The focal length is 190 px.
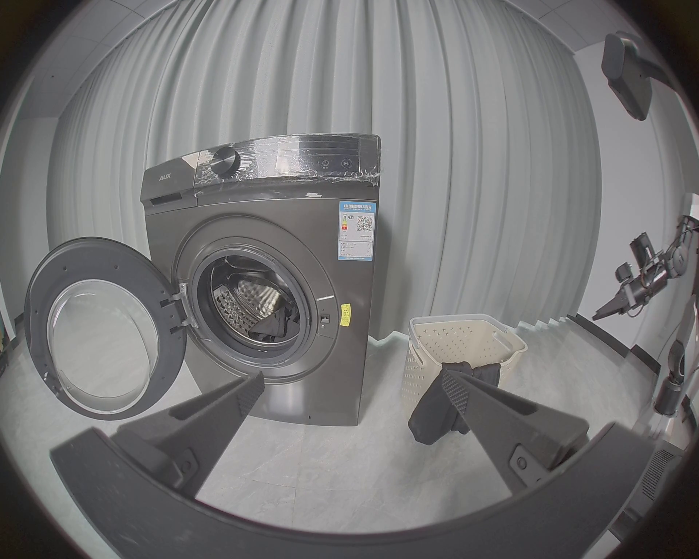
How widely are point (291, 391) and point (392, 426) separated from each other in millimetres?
396

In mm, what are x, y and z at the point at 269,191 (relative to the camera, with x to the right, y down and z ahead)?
(-148, -163, 314)

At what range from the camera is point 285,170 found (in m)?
0.297

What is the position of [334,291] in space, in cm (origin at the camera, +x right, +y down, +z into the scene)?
(-3.1, 2.6, 38.6)

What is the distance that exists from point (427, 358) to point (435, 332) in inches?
8.96

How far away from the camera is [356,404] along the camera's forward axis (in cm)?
51.0

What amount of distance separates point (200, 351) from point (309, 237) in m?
0.484

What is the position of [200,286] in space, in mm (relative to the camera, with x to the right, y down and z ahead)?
(-380, 19, 402)

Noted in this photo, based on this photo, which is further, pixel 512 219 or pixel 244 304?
pixel 512 219

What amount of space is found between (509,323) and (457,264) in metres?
0.740

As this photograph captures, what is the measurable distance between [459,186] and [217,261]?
1.071 metres

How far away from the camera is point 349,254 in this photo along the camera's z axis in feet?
1.176

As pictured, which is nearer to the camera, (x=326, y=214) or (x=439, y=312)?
(x=326, y=214)

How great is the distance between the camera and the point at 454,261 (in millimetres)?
937

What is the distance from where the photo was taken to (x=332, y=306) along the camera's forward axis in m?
0.402

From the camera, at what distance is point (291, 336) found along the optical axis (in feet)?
2.010

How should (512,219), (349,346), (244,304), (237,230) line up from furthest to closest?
1. (512,219)
2. (244,304)
3. (349,346)
4. (237,230)

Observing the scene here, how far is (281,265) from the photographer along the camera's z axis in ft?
1.225

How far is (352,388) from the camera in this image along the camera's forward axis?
483 mm

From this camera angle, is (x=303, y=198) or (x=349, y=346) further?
(x=349, y=346)

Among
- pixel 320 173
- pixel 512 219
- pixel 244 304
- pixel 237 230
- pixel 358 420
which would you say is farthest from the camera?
pixel 512 219

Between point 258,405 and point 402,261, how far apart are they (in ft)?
2.918

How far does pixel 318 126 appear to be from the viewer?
698 mm
